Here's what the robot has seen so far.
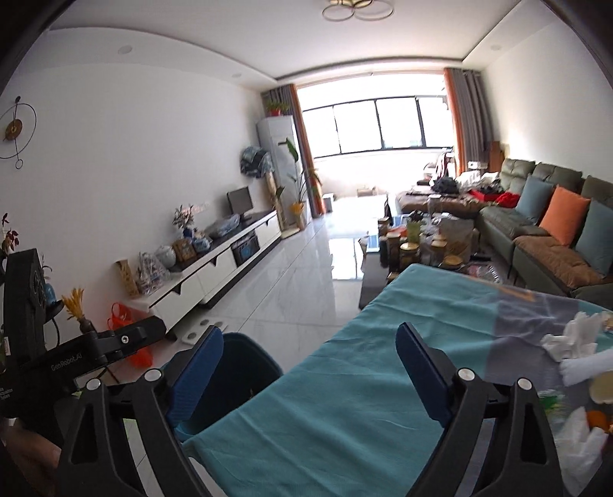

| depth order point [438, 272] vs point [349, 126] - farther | Point [349, 126] |
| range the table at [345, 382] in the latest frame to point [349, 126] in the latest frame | 5.25 m |
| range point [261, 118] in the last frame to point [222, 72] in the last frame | 1.33 m |
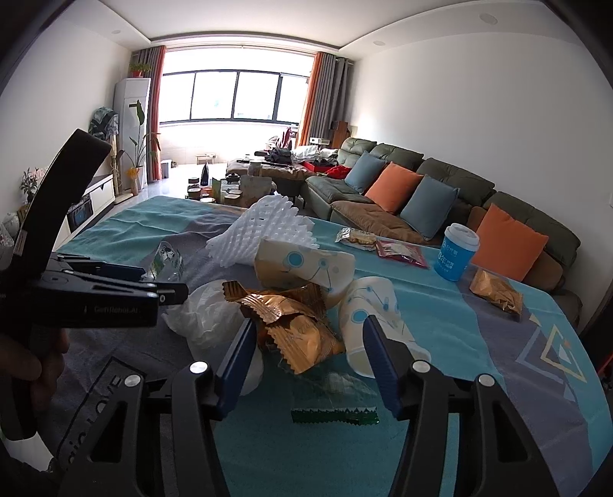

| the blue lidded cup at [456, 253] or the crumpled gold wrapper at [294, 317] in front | The crumpled gold wrapper |
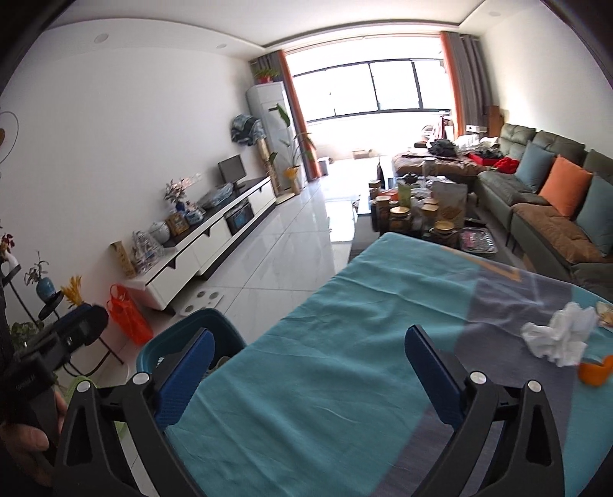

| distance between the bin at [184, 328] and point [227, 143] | 2.89 m |
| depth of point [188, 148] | 2.01 m |
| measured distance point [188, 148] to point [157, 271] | 1.42 m |
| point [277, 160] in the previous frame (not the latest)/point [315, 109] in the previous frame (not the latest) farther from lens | Point [315, 109] in the previous frame (not the latest) |
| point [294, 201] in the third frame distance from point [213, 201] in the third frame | 1.21 m |
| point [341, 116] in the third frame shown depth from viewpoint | 4.20 m |
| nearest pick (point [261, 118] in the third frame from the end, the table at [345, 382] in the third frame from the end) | The table at [345, 382] in the third frame from the end |
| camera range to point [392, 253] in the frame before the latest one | 0.35 m |
